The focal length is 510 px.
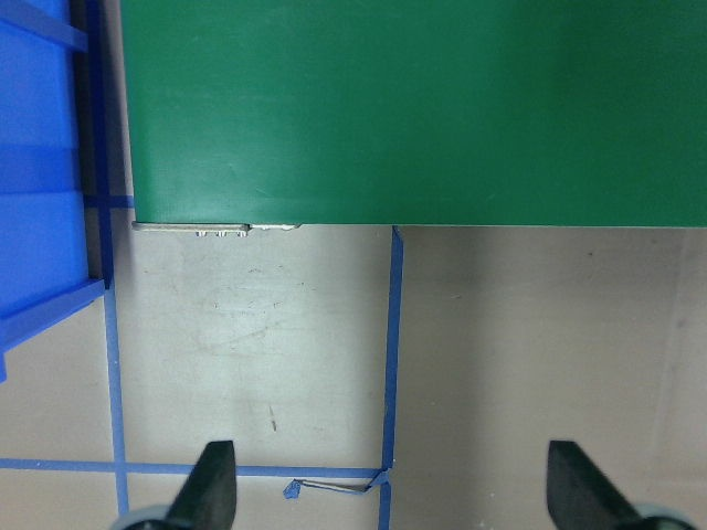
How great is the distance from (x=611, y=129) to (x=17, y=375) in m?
0.511

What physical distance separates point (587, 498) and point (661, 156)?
0.981ft

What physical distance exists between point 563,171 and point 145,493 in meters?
0.445

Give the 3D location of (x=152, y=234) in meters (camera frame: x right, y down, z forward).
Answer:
(-0.167, -0.027, 0.421)

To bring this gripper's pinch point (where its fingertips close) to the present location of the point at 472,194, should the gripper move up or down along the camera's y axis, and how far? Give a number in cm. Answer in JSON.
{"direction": "up", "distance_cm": 10.6}

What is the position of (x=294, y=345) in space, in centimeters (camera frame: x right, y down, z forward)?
(-5.3, 6.7, 44.1)

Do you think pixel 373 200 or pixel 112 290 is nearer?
pixel 373 200

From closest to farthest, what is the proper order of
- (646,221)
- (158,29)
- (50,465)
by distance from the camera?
(158,29), (646,221), (50,465)

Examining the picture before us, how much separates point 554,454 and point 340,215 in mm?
233

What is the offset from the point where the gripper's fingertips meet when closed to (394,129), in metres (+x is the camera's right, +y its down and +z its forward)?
(0.013, -0.148, 0.177)

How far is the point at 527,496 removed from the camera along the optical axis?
47.0 centimetres

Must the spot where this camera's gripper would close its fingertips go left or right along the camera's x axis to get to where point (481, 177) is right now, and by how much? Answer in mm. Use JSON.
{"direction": "right", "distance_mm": 71}

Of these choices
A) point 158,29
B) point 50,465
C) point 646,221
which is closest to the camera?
point 158,29

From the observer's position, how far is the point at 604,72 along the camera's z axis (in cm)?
33.3

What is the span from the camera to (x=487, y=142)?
33.9 cm

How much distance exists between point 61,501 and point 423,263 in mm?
395

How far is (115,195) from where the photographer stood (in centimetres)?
41.4

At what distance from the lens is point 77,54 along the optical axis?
15.44 inches

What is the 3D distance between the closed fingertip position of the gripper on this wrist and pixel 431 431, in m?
0.314

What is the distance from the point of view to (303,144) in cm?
33.9

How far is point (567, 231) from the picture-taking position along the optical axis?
423 mm

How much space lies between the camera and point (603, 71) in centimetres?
33.2

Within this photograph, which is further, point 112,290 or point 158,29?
point 112,290

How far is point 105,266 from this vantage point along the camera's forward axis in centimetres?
42.5

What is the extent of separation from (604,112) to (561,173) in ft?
0.157

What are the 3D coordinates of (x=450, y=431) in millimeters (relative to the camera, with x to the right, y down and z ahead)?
(84, 146, 457)
